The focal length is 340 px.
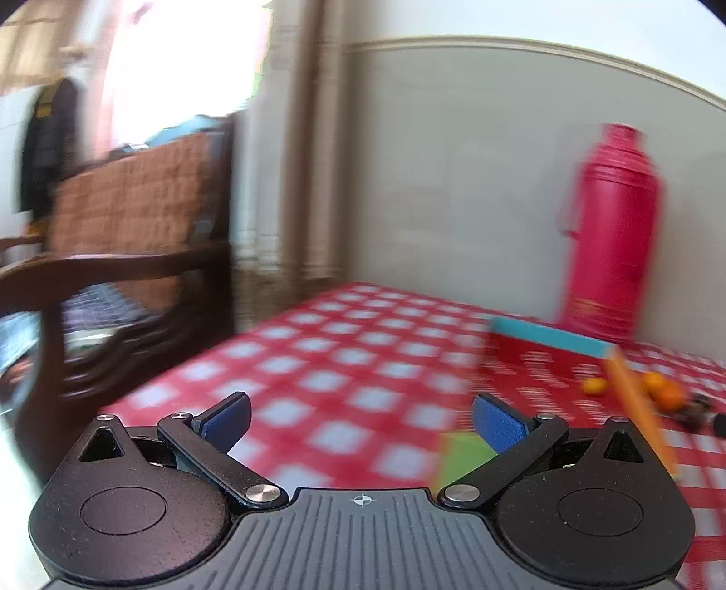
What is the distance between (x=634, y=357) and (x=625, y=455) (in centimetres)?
49.5

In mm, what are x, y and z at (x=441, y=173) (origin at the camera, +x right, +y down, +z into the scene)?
(154, -269, 599)

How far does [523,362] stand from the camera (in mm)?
368

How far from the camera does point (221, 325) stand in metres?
0.737

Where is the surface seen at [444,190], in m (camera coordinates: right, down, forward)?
(0.159, -0.236, 0.606)

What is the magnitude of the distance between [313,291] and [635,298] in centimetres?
59.6

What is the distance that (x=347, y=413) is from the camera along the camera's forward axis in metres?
0.279

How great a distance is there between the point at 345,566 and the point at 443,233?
2.095ft

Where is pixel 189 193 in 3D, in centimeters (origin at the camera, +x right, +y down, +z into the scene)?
(-39.9, -28.1, 68.1)

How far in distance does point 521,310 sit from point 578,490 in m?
0.603

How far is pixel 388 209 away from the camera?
0.665 m

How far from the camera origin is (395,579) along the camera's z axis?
3.9 cm

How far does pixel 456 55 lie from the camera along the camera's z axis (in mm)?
511

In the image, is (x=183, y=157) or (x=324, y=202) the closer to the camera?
(x=324, y=202)

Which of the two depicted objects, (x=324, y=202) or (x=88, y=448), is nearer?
(x=88, y=448)

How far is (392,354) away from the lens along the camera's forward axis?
39.1 centimetres

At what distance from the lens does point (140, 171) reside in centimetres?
80.3

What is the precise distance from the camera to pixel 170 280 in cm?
68.5

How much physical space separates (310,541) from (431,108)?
0.700 meters

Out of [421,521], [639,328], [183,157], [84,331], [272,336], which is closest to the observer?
[421,521]

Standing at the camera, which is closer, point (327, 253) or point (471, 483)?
point (471, 483)

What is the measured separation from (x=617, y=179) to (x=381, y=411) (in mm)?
440

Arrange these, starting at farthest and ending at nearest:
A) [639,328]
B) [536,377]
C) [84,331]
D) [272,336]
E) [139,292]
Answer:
1. [139,292]
2. [84,331]
3. [639,328]
4. [272,336]
5. [536,377]
